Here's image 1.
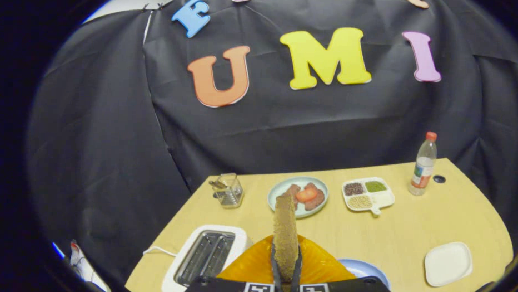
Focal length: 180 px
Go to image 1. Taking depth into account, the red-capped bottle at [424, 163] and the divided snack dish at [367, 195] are 0.208 m apart.
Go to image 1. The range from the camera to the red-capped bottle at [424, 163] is 0.340 m.
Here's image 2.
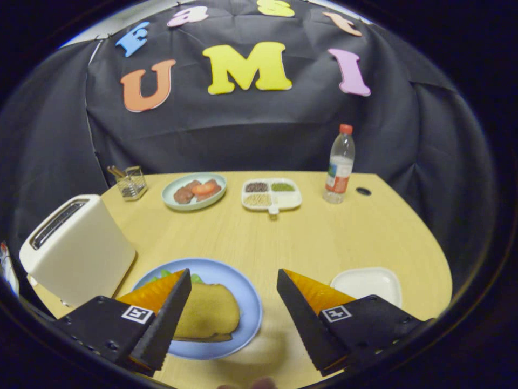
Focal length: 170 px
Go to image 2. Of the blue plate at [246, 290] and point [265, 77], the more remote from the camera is point [265, 77].
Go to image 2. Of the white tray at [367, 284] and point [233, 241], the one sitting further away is point [233, 241].
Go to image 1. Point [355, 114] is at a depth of 0.661 m.
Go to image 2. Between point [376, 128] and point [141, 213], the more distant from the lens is point [376, 128].
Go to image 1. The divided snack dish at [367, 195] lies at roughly 0.449 m from the camera.
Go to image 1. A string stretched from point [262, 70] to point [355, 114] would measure 0.448 m.
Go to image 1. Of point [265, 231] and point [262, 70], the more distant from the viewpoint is point [262, 70].
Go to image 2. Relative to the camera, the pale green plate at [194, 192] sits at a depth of 0.483 m.
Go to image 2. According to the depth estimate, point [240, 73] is 0.544 m from the camera.
